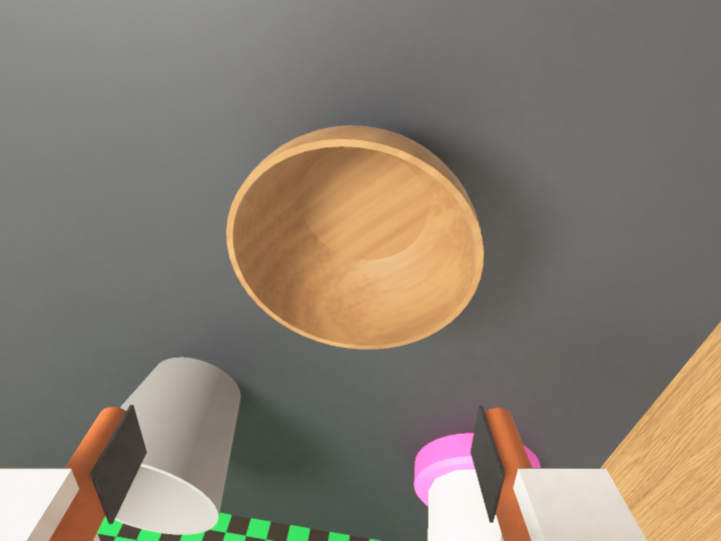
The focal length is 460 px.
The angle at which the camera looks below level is 51°.
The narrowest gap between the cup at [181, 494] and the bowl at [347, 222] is 0.106 m.
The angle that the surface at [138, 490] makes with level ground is 80°.
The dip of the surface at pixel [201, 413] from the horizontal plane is 81°.
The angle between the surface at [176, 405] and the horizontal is 80°.
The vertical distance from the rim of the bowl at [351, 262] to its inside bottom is 0.040 m.
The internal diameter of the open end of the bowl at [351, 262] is 0.094 m.
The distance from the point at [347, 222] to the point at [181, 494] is 0.219 m.
